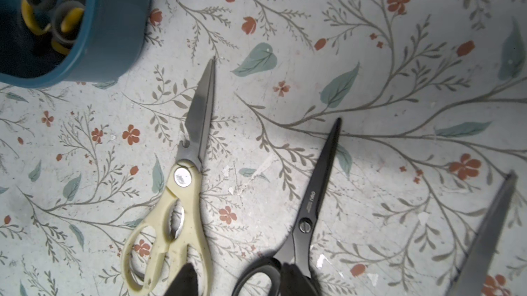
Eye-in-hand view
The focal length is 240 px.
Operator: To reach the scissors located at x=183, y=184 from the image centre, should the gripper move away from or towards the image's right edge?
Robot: Away from
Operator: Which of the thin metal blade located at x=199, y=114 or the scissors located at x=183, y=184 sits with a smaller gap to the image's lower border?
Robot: The scissors
